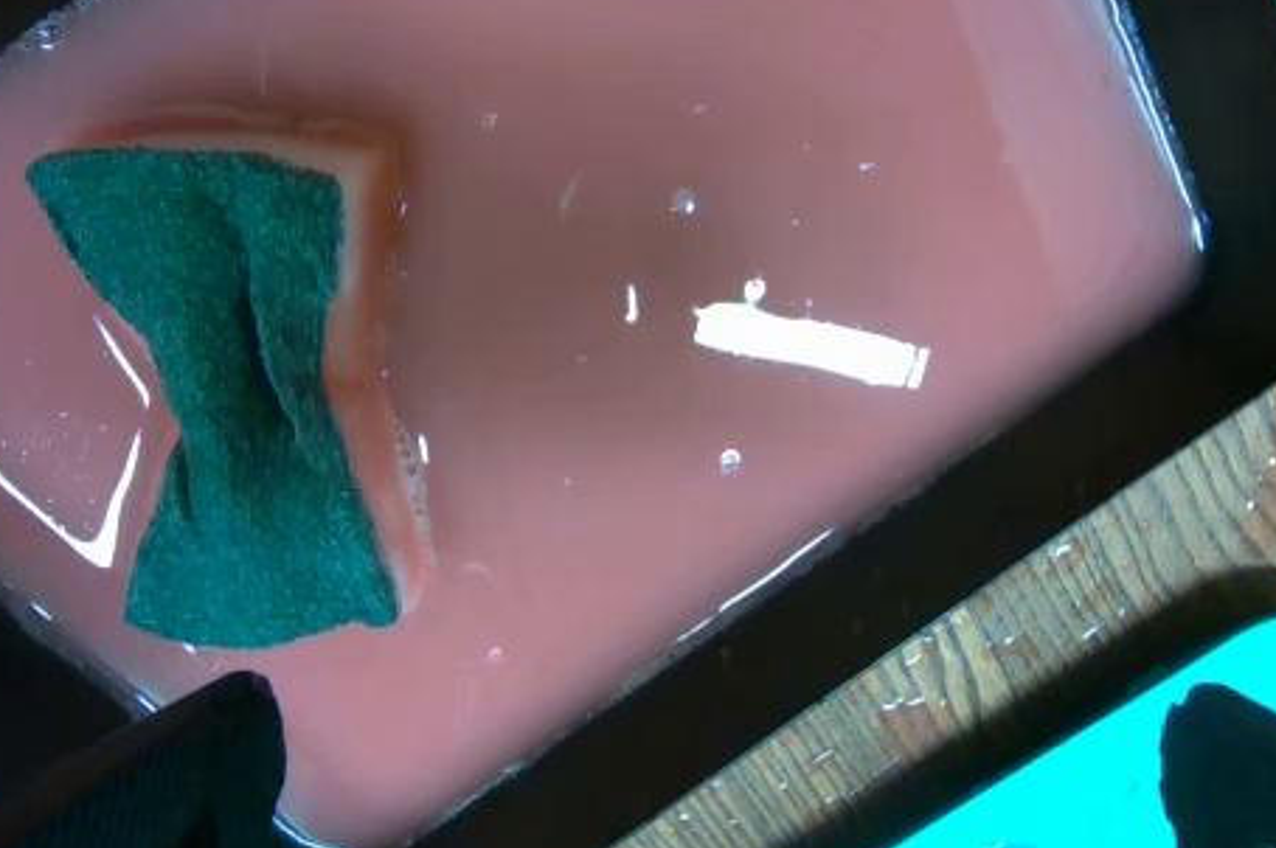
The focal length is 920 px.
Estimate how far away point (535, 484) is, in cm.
19.7
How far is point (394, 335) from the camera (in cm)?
18.1
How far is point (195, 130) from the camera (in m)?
0.16
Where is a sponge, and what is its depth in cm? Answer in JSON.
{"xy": [220, 240], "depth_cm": 14.9}
